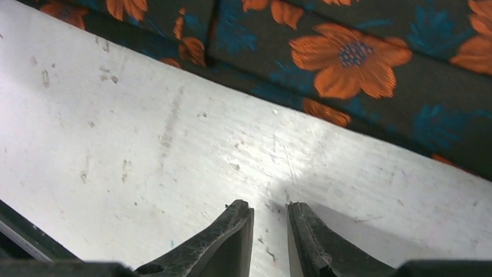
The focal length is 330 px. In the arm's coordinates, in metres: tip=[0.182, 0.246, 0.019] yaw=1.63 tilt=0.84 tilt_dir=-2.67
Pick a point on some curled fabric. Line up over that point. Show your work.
Curled fabric: pixel (453, 68)
Where the gripper would land: (281, 200)
Offset right in the picture: about 0.072 m
Offset up in the picture: about 0.058 m
Picture right, in the arm's axes = (cos(yaw), sin(yaw)) = (cos(1.63), sin(1.63)) = (-0.059, 0.998)
Picture up, in the arm's axes = (-sin(yaw), cos(yaw)) = (-0.998, -0.059)
Move = offset right * picture right + offset up * picture up = 0.072 * (-0.059, 0.998) + 0.058 * (-0.998, -0.059) = (-0.062, 0.068) m
Goal = tip + move = (0.182, 0.246) + (-0.062, 0.068) = (0.120, 0.314) m
Distance to move = sqrt((-0.062)^2 + 0.068^2) = 0.092 m
Lined up to begin with (within 0.02 m)? 0.092 >= 0.02, so no
